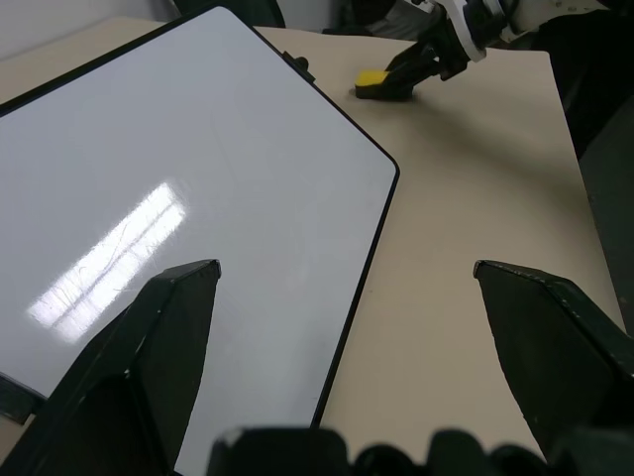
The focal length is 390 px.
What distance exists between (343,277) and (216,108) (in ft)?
0.434

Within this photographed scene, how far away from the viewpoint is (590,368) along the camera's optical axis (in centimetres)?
6.2

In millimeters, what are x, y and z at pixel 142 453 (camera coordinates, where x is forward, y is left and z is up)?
(64, 29, -36)

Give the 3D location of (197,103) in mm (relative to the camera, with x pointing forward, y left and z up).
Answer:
(234, 73, 83)

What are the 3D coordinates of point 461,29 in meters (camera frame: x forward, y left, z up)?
(0.352, -0.132, 0.194)

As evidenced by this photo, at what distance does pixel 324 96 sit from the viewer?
33.1 cm

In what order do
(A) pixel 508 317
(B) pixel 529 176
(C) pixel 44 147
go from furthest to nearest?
1. (B) pixel 529 176
2. (C) pixel 44 147
3. (A) pixel 508 317

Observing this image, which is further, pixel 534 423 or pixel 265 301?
pixel 265 301

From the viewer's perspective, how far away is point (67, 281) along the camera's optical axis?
0.491ft

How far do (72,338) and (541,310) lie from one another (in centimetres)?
15.2

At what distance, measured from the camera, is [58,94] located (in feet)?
0.591

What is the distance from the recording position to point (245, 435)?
49mm

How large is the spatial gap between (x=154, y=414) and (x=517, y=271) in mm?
77

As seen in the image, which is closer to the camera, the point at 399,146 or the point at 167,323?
the point at 167,323

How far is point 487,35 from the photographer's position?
1.151ft

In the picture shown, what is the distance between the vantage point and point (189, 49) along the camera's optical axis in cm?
25.2

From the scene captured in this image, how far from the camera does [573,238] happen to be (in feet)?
0.932

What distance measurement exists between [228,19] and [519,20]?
0.832ft

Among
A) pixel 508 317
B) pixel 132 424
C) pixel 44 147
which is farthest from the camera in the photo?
pixel 44 147

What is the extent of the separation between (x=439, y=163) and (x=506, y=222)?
88 millimetres

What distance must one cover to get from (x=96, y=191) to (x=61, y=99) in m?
0.050

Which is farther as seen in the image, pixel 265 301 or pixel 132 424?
pixel 265 301

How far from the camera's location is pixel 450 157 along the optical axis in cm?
36.3
